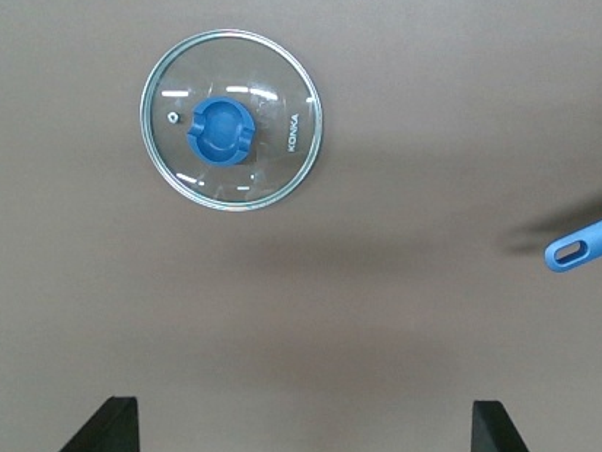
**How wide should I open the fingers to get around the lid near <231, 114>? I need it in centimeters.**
17.0 centimeters.

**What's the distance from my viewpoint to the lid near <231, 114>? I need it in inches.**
19.2 inches.

